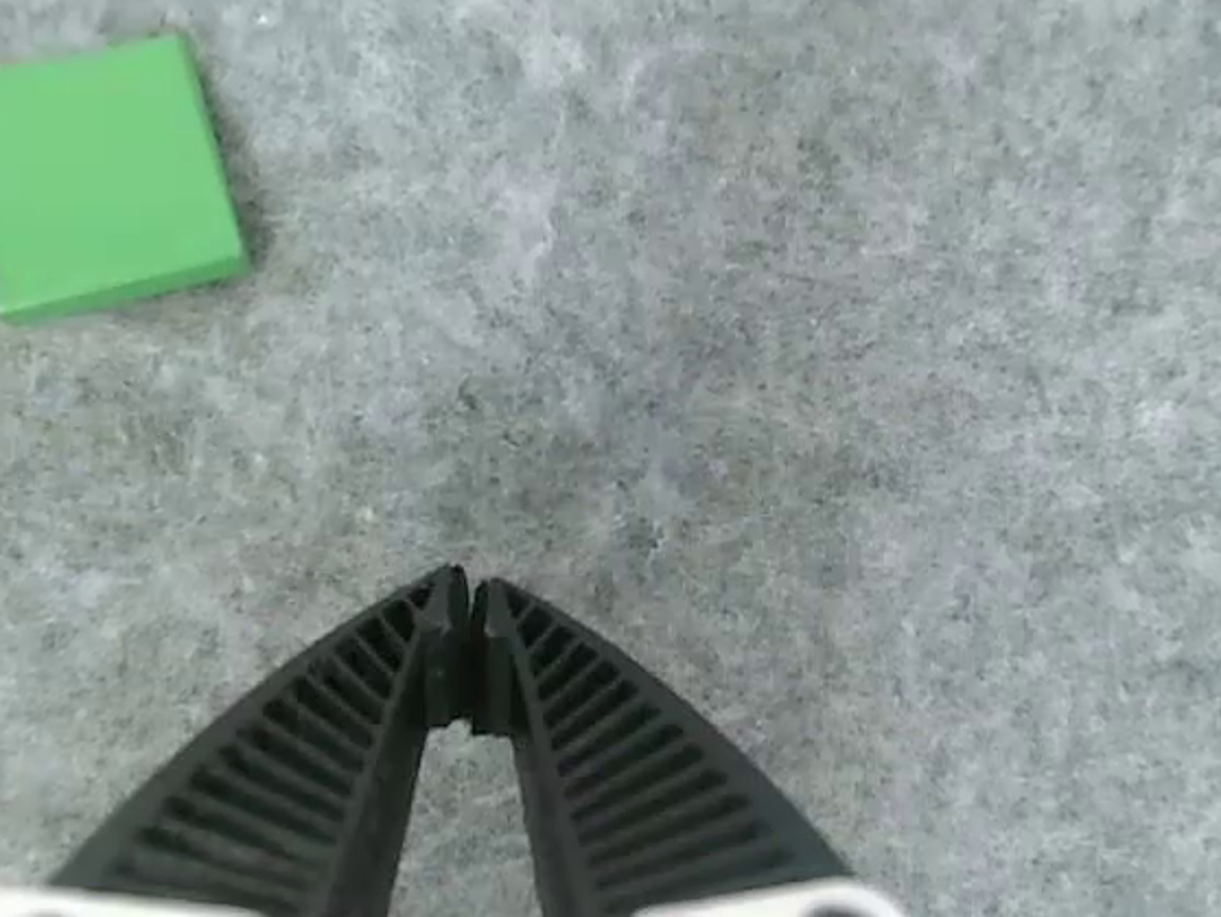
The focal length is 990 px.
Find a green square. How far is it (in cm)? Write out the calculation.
Location: (88, 173)
Edges: (64, 58), (124, 300)
Apparent size = √((124 - 64)² + (300 - 58)²) = 249 px
Actual size ≈ 3.6 cm
Depth = focal length · actual size / apparent size = 990 · 3.6 / 249 = 14.3 cm
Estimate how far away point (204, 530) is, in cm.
14.5
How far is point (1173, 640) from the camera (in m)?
0.16
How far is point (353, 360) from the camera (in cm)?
15.0
